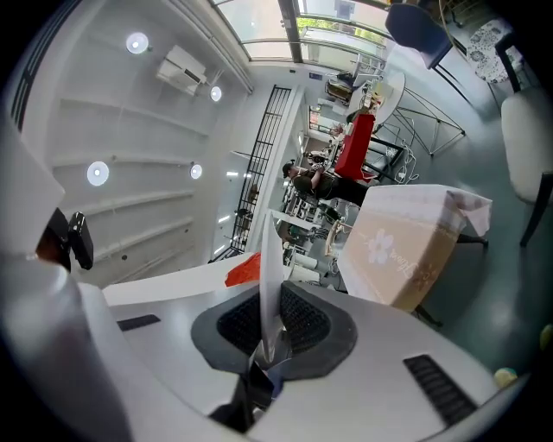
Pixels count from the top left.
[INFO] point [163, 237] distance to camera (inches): 188.2
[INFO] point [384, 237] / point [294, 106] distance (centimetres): 558.3
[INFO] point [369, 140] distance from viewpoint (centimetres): 121.7
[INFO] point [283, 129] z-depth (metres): 4.416
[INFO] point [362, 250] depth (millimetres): 668
